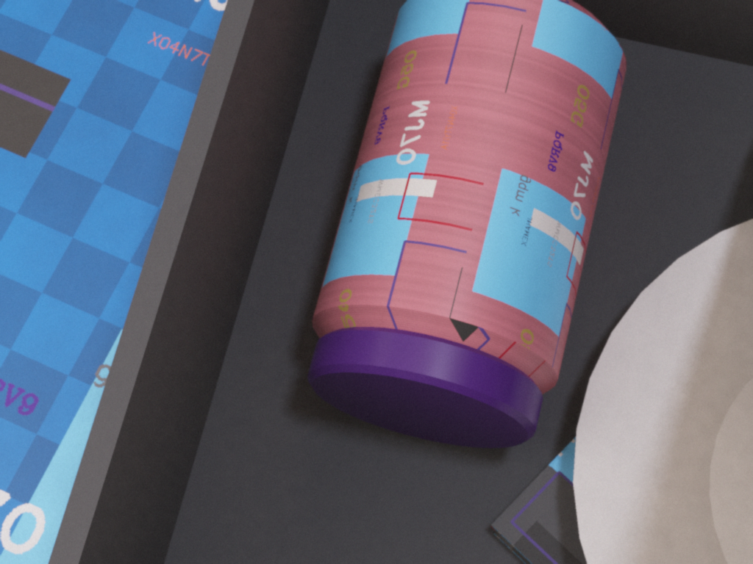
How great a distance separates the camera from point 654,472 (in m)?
0.501

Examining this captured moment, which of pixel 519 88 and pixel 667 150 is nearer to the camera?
pixel 519 88

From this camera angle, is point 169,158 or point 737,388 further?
point 169,158

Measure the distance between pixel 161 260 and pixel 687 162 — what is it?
0.222m

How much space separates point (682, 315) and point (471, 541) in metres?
0.104

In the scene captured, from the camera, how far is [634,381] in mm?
512

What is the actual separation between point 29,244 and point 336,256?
0.132 metres

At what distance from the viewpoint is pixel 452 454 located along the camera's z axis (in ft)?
1.739

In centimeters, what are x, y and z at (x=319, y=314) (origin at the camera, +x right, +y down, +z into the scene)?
(-1.8, 1.0, 49.0)

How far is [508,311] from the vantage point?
46.8 cm

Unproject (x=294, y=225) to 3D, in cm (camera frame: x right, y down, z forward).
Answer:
(-2.9, -2.0, 55.9)

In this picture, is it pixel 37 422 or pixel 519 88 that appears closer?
pixel 519 88

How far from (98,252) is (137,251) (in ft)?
0.046

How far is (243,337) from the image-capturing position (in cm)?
54.5

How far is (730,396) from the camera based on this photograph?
0.518 meters

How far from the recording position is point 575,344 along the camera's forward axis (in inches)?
21.36

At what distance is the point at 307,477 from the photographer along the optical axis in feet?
1.733
